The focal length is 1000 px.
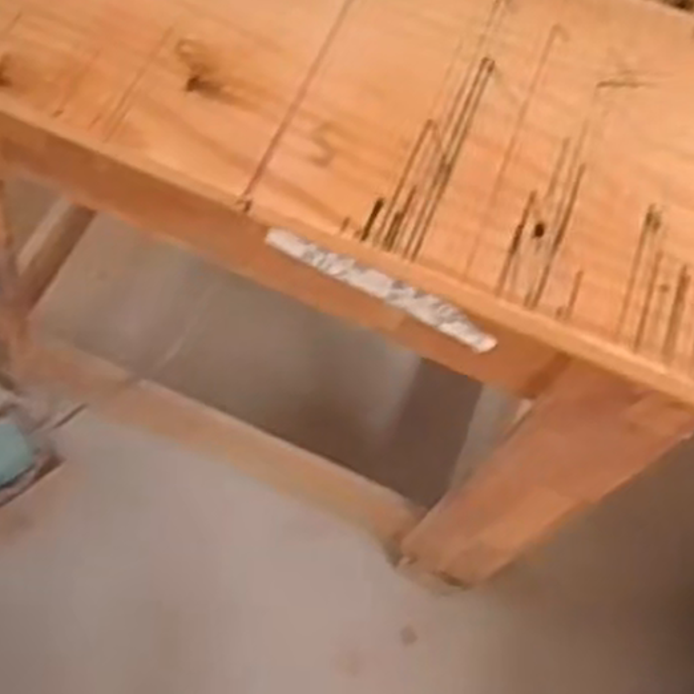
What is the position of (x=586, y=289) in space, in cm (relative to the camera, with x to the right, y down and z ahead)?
(15.1, -3.9, 66.8)

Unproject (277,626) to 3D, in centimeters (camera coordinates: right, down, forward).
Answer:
(-9.7, 36.5, 136.3)

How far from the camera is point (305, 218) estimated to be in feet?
2.14

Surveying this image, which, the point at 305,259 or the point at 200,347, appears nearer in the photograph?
the point at 305,259

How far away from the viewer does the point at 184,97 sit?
672 millimetres

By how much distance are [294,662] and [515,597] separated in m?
0.30

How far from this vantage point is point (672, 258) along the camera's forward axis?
27.19 inches

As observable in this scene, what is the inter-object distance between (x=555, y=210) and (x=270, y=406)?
83.8 centimetres

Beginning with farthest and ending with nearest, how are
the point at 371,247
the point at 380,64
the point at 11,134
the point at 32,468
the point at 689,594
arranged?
1. the point at 689,594
2. the point at 32,468
3. the point at 11,134
4. the point at 380,64
5. the point at 371,247

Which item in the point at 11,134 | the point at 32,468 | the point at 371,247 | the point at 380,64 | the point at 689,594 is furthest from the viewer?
the point at 689,594

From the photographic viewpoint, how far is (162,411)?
4.206 ft

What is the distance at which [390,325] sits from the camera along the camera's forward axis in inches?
34.14

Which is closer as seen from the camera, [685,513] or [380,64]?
[380,64]

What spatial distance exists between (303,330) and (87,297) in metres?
0.32

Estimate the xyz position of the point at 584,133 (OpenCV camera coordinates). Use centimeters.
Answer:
(16.5, -15.2, 72.3)

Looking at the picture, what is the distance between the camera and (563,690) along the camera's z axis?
4.467 feet

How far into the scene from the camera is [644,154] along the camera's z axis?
28.48 inches

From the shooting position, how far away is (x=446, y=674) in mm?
1342

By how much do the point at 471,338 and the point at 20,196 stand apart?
2.335 feet

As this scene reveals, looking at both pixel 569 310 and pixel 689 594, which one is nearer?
pixel 569 310

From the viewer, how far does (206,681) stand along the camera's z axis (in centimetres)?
134.0

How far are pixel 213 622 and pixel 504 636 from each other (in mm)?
375

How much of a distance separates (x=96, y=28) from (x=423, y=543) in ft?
2.77
